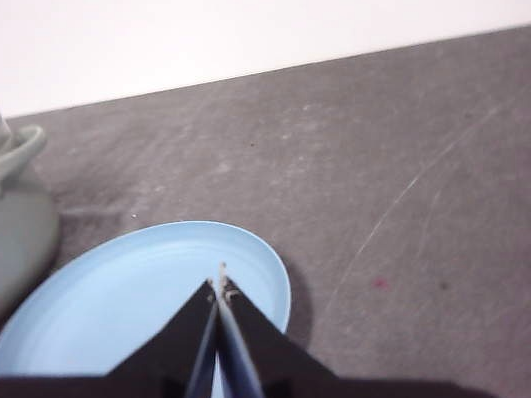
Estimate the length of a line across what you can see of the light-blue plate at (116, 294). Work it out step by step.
True size: about 19.8 cm
Edge pixels: (3, 330), (282, 263)
Apparent size = sqrt((282 - 3)^2 + (330 - 263)^2) = 287 px
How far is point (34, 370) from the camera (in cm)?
29.8
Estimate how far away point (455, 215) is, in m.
0.332
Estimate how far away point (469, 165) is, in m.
0.380
